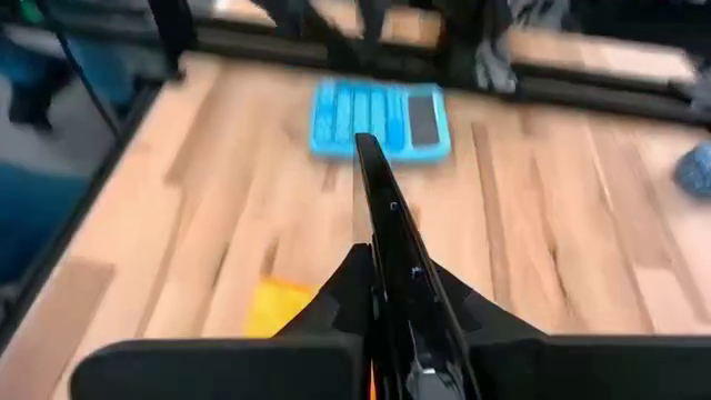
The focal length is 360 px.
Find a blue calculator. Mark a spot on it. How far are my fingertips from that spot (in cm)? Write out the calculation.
Where the fingertips would meet: pixel (389, 262), depth ~ 10.9 cm
Blue calculator: pixel (393, 111), depth ~ 42.7 cm
Ahead = object depth - fingertip depth = 42.7 - 10.9 = 31.8 cm
Right of the fingertips ~ 3.6 cm
Down from the fingertips ~ -12.5 cm
Distance = sqrt(ahead**2 + right**2 + down**2) = sqrt(31.8**2 + 3.6**2 + (-12.5)**2) = 34.4 cm
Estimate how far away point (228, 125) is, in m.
0.422
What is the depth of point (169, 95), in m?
0.440
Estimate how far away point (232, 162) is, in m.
0.392
